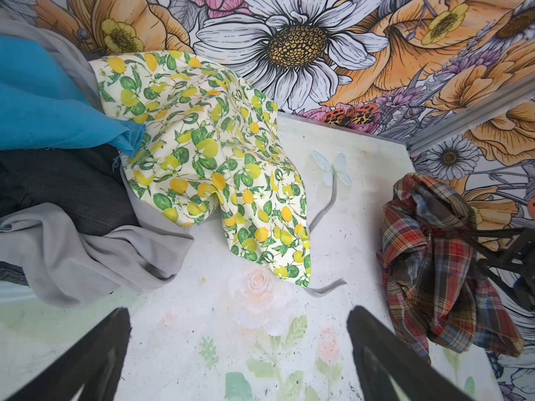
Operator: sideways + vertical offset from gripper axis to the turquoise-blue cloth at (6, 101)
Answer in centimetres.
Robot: left by 17.7 cm, up by 6.9 cm
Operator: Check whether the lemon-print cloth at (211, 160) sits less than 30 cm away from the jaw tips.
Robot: yes
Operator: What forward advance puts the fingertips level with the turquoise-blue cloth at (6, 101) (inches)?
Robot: approx. 4.9 in
